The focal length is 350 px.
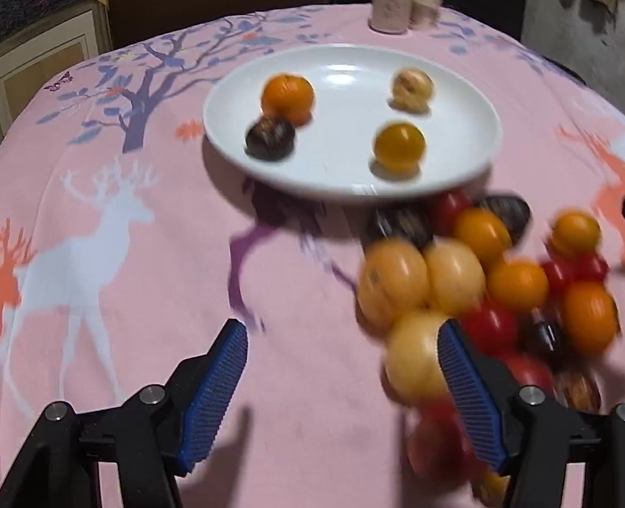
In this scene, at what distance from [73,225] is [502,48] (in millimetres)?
631

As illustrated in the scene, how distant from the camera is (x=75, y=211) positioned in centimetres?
24.5

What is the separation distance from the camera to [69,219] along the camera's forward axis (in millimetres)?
239

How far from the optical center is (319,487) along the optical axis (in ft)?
0.450

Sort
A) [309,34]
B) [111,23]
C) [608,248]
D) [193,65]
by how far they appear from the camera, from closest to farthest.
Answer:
[608,248] → [193,65] → [309,34] → [111,23]

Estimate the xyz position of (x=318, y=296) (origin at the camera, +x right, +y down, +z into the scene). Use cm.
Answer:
(0.3, 2.5, 20.1)

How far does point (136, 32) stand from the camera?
0.999m

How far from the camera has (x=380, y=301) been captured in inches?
6.64

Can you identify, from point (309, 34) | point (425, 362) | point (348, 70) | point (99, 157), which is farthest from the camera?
point (309, 34)

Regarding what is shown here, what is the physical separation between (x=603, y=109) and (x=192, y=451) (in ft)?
1.867

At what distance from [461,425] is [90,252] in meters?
0.252

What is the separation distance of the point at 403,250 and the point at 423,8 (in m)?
0.520

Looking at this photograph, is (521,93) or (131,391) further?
(521,93)

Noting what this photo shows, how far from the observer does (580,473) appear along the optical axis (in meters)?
0.119

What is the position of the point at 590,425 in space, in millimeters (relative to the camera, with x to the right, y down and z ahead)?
(67, 44, 59)

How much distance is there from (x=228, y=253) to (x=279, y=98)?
0.452ft

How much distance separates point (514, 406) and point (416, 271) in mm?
105

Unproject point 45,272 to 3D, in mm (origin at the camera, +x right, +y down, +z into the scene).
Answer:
(-200, 16, 207)

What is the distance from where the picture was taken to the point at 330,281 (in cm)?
20.7

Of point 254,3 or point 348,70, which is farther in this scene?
point 254,3

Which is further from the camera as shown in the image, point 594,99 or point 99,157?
point 594,99

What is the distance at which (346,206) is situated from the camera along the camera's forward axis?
0.797 feet

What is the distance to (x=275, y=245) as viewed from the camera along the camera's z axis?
0.224 meters
